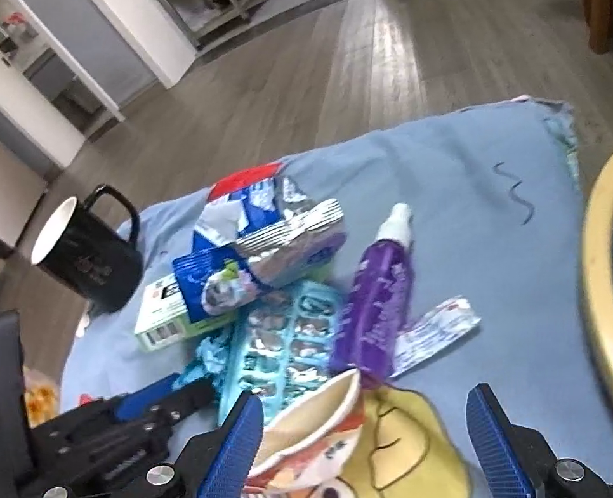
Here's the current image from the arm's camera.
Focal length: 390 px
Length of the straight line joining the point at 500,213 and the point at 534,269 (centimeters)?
4.5 cm
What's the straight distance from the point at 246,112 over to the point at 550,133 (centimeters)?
97.6 cm
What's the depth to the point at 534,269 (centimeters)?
19.2 cm
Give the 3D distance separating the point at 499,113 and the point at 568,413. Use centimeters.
23.6 cm
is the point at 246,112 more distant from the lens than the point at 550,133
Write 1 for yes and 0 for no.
1
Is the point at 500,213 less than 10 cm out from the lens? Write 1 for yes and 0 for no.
0
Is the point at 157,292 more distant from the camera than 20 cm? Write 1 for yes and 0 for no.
1
